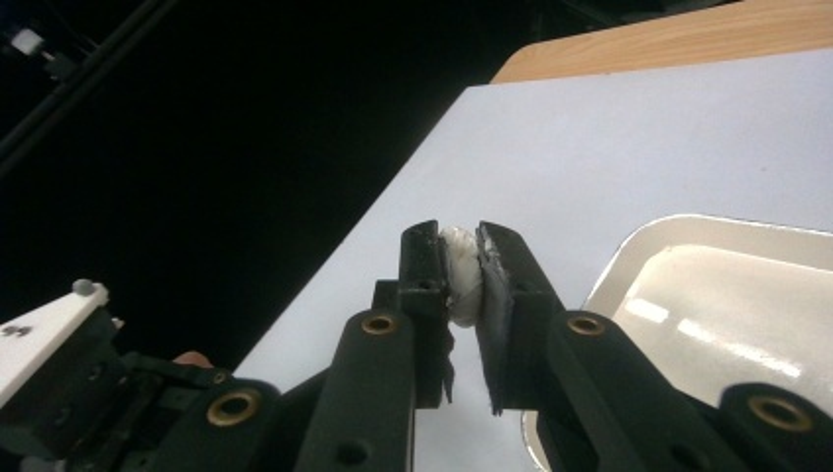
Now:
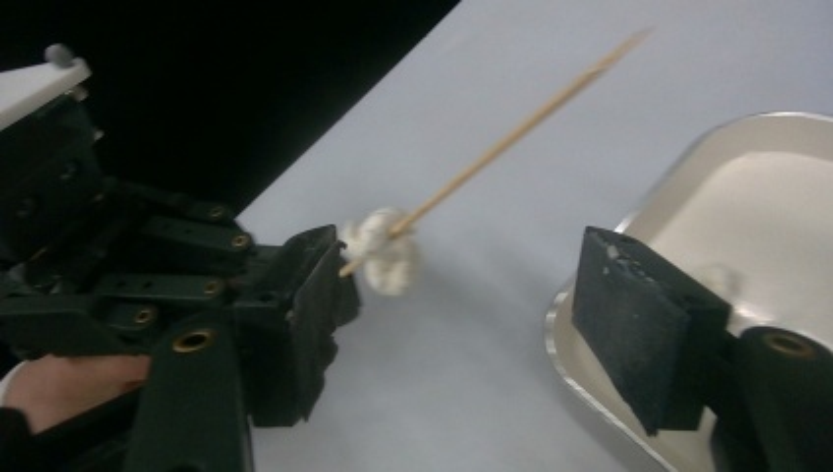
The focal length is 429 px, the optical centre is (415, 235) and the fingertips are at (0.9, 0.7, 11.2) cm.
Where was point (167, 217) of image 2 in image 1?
[180, 387]
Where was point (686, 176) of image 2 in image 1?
[621, 274]
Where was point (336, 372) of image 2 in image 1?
out of view
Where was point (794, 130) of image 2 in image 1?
[690, 227]
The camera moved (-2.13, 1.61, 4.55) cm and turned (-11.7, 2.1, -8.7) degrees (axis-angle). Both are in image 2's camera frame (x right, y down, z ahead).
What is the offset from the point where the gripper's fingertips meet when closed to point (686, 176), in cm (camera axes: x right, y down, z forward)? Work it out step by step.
Same point in image 1: (621, 274)
Lens distortion: small
With the camera's turn undone = (621, 274) rotated by (11.7, -2.1, 8.7) degrees = (600, 216)
Disparity in x = 600 - 686 = -86 px
Pixels from centre = 600 - 415 = 185 px
Depth = (focal length × move right - pixels from centre × move ahead) / disparity = (429 × (-2.13) - 185 × 4.55) / (-86) = (-913.77 - 841.75) / (-86) = -1755.52 / (-86) = 20.4 cm
Right of the camera ≈ 13.0 cm
Down from the camera ≈ -2.9 cm
Offset = (right, down, depth) - fingertips = (13.0, -2.9, 20.4) - (0.9, 0.7, 11.2) = (12.1, -3.6, 9.2) cm
Would closing now pinch that exact spot? no
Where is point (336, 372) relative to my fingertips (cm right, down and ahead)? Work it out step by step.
Same point in image 1: out of view, so can't triangulate
Depth ≈ 25.5 cm
Right of the camera = (x - centre x) × depth / focal length = (336 - 415) × 25.5 / 429 = -4.7 cm
Down from the camera = (y - centre y) × depth / focal length = (372 - 235) × 25.5 / 429 = 8.1 cm
Offset = (right, down, depth) - fingertips = (-4.7, 8.1, 25.5) - (0.9, 0.7, 11.2) = (-5.6, 7.4, 14.3) cm
Would closing now pinch that exact spot? no
